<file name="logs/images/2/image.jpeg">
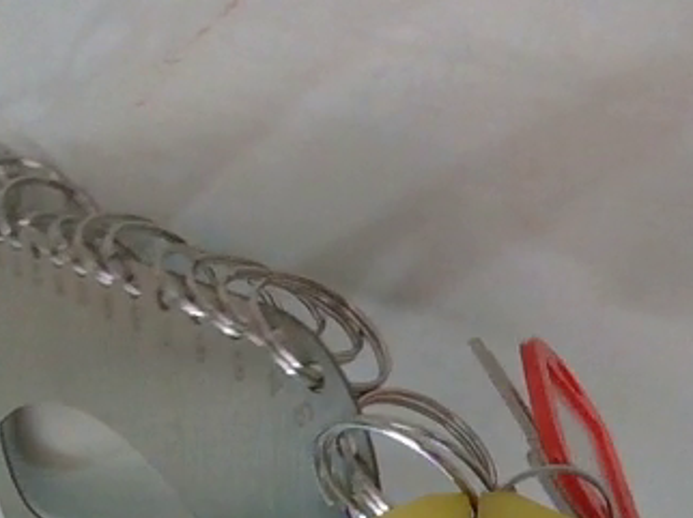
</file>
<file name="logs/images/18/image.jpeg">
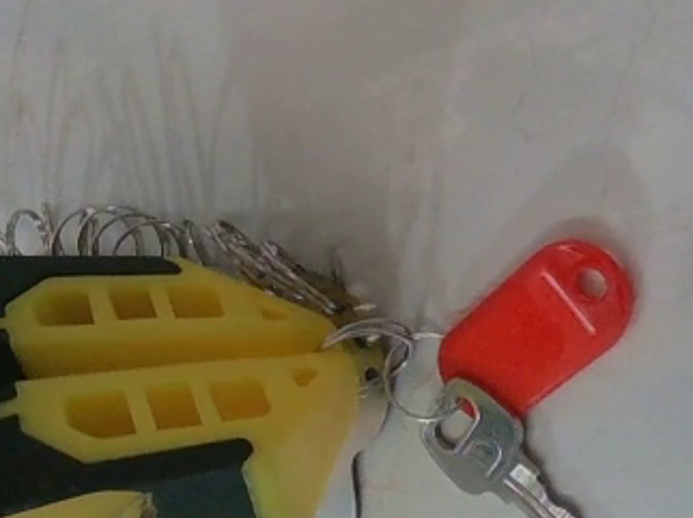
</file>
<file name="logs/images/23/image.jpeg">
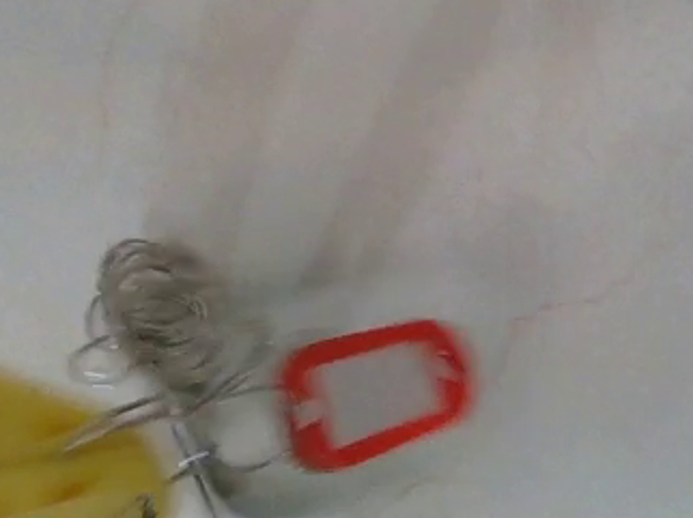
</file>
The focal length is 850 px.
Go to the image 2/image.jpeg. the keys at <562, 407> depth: 16 centimetres.
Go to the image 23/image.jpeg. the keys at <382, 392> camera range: 22 centimetres.
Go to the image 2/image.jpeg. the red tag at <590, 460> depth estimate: 16 centimetres.
